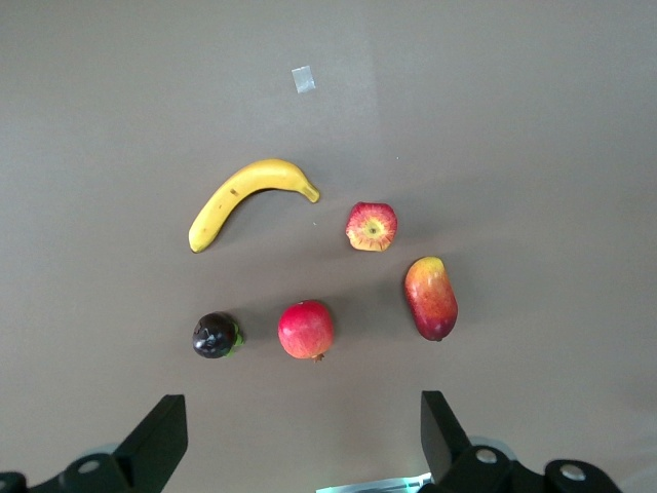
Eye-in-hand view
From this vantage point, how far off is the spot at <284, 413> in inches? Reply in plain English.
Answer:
About 25.0in from the camera.
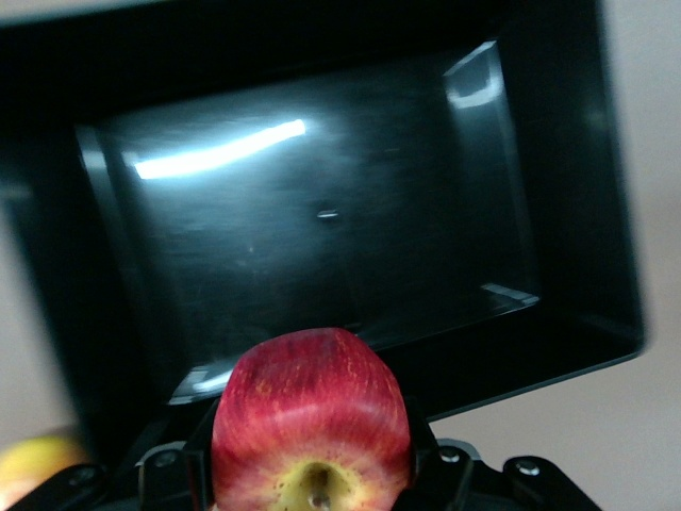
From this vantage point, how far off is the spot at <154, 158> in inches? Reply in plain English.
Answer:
About 11.2in from the camera.
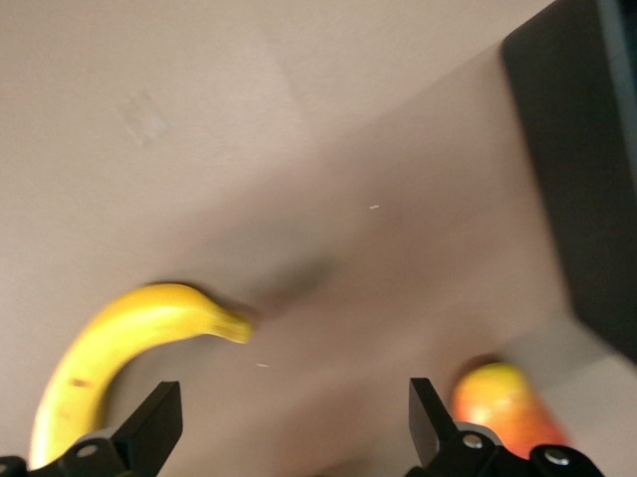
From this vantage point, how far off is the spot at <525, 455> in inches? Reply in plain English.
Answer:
About 10.5in from the camera.
